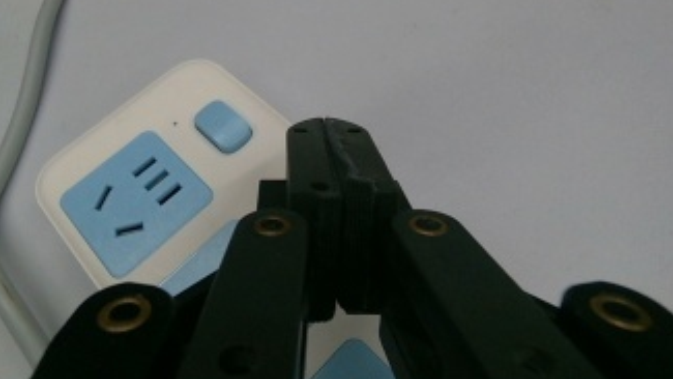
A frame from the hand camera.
**Question:** If the arm reached for the image centre instead of the blue switch, which way would it be off from the blue switch, right or left?
**Answer:** Right.

**Question:** If a spotlight crossed the photo starting at the left edge, would it light the blue switch after or before lighting the centre?
**Answer:** Before.

**Question:** Trimming the image upward from its lower edge, which of the blue switch or the white power strip is the last to be trimmed off?
**Answer:** The blue switch.

